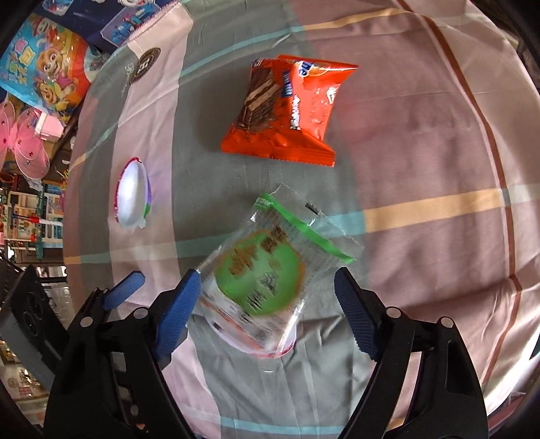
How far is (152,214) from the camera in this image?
189 mm

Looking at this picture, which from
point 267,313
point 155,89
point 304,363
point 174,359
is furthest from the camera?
point 155,89

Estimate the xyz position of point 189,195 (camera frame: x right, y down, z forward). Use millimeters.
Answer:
(-68, -20, 173)

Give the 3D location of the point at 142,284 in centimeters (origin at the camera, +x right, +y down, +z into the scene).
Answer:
(-13.4, 7.2, 18.5)

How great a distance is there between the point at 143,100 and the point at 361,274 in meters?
0.329

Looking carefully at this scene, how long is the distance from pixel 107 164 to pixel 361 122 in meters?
0.329

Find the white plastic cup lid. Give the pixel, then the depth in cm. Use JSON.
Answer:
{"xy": [133, 194], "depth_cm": 18.0}

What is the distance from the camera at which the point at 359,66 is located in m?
0.130

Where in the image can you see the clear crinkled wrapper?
[267,270]

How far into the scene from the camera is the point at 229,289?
113mm

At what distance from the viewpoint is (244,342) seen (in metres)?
0.110

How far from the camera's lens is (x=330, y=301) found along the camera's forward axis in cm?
13.1

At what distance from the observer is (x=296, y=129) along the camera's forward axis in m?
0.113

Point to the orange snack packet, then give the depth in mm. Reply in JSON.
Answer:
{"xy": [287, 111], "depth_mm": 111}

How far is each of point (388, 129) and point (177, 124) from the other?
0.650 feet

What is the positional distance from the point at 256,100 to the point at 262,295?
0.121 m

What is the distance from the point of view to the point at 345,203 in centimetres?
13.2

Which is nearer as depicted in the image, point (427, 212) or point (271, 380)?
point (427, 212)

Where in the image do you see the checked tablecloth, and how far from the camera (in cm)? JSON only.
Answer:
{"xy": [422, 169], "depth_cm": 11.4}

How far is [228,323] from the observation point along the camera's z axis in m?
0.112

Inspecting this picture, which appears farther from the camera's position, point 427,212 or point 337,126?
point 337,126
